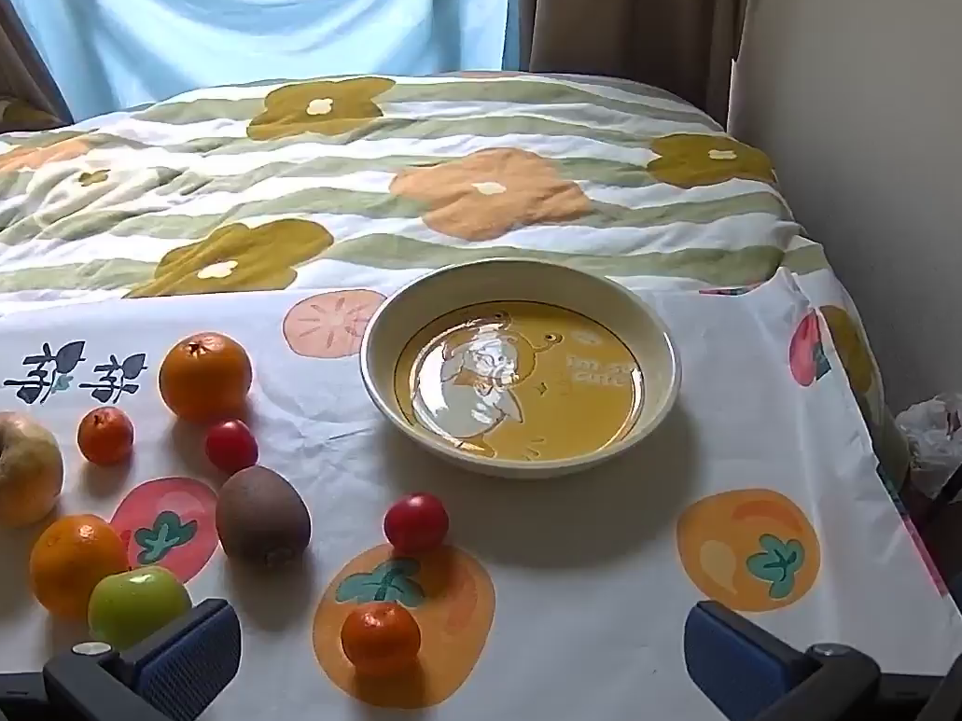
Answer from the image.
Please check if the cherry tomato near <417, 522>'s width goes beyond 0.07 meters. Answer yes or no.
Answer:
no
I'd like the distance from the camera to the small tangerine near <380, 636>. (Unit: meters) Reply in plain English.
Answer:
Seen from the camera, the small tangerine near <380, 636> lies at a depth of 0.308 meters.
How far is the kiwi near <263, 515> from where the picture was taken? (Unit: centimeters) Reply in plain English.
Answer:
Seen from the camera, the kiwi near <263, 515> lies at a depth of 34.8 centimeters.
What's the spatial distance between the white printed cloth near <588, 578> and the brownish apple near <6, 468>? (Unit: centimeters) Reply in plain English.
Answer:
The direct distance between the white printed cloth near <588, 578> and the brownish apple near <6, 468> works out to 33.4 centimeters.
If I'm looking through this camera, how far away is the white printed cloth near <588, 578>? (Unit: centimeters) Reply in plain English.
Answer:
Seen from the camera, the white printed cloth near <588, 578> lies at a depth of 35.8 centimeters.
